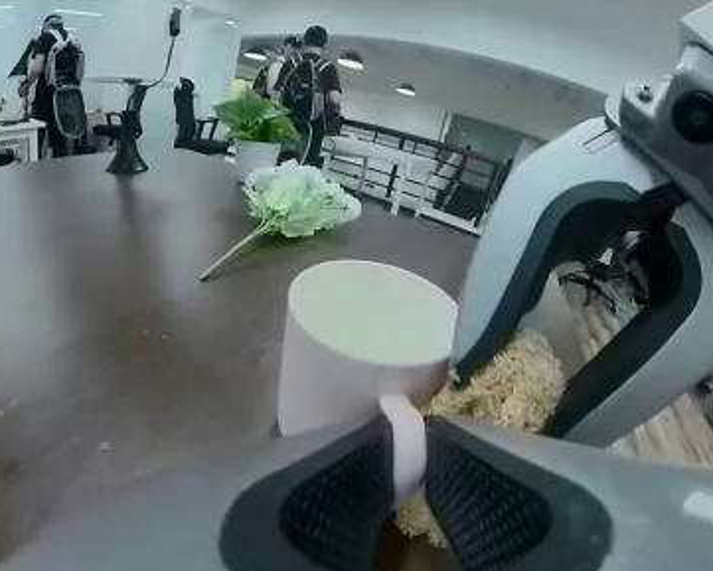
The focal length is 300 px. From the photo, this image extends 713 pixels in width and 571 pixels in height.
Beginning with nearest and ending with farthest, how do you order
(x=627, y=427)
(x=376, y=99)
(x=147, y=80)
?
(x=627, y=427)
(x=147, y=80)
(x=376, y=99)

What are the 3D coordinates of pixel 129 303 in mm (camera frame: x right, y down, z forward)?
(-194, 17, 230)

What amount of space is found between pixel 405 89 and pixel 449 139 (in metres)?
0.902

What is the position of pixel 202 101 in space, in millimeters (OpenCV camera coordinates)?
(-2328, -2628, 3776)

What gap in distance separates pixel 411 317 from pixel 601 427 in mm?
84

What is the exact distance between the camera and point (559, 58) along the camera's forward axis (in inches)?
81.47

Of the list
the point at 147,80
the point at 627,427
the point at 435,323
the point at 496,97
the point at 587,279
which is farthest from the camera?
the point at 496,97

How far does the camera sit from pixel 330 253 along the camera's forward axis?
0.393 meters

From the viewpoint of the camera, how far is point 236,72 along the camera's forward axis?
13.209ft

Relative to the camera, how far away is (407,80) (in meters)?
3.421

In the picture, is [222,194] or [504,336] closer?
[504,336]

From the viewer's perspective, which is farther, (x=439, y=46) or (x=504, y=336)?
(x=439, y=46)

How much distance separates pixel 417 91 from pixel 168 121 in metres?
3.227

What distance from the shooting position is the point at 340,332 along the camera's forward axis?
0.394 feet

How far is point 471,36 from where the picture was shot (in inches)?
93.41

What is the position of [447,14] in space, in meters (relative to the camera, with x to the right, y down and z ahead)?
(0.864, -2.869, 2.360)

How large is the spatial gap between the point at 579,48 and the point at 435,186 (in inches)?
90.28

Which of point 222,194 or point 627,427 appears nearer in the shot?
point 627,427

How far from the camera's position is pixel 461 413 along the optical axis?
95 millimetres

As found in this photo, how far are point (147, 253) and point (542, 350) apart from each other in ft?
1.211

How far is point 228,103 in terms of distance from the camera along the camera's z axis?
561 mm

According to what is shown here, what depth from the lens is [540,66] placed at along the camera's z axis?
7.222ft

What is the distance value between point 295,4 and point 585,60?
3593mm
